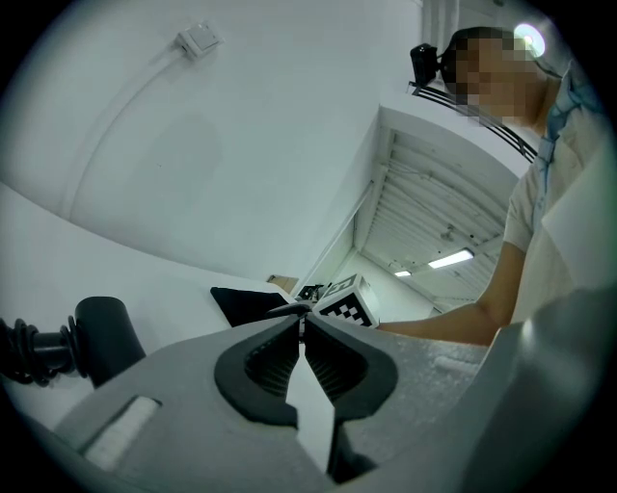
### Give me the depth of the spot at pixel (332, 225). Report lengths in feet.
5.3 feet

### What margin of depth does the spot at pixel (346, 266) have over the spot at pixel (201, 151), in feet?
15.5 feet

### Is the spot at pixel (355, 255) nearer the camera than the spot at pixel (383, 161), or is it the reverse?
the spot at pixel (383, 161)

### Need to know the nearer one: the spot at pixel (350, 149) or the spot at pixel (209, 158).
the spot at pixel (209, 158)

